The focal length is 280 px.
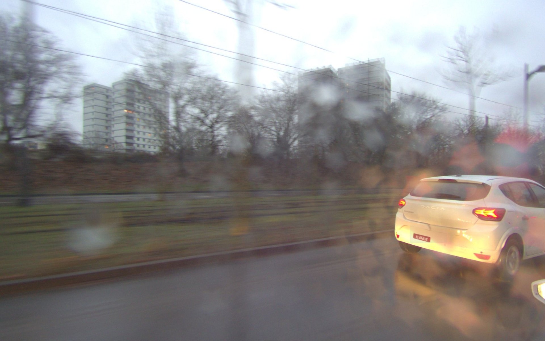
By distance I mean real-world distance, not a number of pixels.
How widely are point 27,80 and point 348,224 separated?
13.8m

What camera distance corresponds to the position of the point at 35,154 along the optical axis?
883 inches

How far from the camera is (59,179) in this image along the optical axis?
20.2 meters

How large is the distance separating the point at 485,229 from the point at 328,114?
28195 mm

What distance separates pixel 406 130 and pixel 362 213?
19.1 metres

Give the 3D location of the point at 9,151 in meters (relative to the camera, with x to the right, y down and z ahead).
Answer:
(-18.71, -1.40, 19.72)

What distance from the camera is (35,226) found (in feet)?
20.9

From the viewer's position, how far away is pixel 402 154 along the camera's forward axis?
25.1 m

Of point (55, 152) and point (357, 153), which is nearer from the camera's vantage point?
point (55, 152)

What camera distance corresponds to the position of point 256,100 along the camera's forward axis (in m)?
5.94

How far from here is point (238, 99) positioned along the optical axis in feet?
19.6

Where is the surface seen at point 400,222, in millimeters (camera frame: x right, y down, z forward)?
(1964, 751, 4378)

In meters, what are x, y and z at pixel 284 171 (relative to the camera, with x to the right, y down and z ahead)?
(1.25, -0.12, 33.85)

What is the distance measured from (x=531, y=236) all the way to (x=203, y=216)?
7.20m

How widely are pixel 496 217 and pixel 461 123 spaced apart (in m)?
9.04

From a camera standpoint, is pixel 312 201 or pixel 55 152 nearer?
pixel 312 201

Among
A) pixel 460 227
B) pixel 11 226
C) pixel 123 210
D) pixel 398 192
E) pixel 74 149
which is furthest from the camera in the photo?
pixel 74 149

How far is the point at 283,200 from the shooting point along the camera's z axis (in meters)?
13.1

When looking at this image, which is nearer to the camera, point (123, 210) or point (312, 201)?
point (123, 210)

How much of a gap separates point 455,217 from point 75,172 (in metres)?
25.2

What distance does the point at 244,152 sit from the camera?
5992 mm

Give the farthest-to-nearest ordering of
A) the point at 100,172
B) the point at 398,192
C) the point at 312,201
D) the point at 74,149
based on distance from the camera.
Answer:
the point at 74,149 → the point at 100,172 → the point at 312,201 → the point at 398,192

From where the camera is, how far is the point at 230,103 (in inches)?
233
